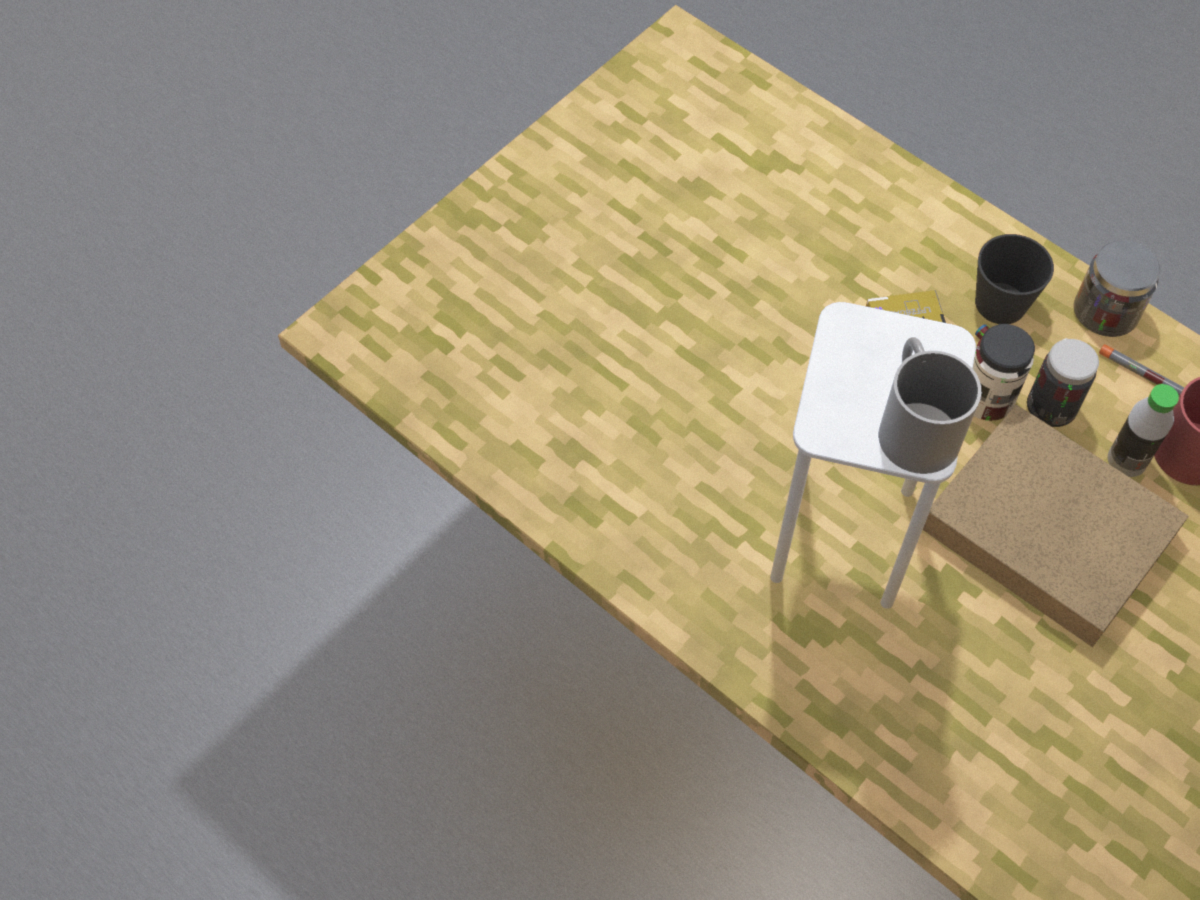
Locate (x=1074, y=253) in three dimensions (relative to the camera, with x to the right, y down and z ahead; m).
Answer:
(0.923, -0.382, 3.086)

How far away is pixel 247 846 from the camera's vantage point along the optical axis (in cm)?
248.9

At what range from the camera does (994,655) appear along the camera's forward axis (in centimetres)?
174.4

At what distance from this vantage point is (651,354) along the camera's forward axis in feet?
6.376

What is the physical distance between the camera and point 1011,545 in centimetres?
176.4

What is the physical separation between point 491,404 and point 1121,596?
753 millimetres

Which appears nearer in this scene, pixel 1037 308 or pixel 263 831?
pixel 1037 308

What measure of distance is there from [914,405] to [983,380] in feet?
1.074

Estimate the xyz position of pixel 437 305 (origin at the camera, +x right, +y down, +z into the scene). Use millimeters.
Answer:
(-203, -180, 1979)

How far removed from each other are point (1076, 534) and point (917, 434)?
41.8 cm

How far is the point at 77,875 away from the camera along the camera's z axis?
2.465 m

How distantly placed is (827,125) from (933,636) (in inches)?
29.42

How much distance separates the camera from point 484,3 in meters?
3.420

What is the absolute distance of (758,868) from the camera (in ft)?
8.122

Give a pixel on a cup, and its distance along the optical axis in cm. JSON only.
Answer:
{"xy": [1011, 274], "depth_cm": 198.1}

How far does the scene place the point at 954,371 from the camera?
1.476m

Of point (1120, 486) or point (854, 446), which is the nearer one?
point (854, 446)

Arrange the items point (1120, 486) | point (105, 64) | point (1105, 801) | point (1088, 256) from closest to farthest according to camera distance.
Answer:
1. point (1105, 801)
2. point (1120, 486)
3. point (1088, 256)
4. point (105, 64)
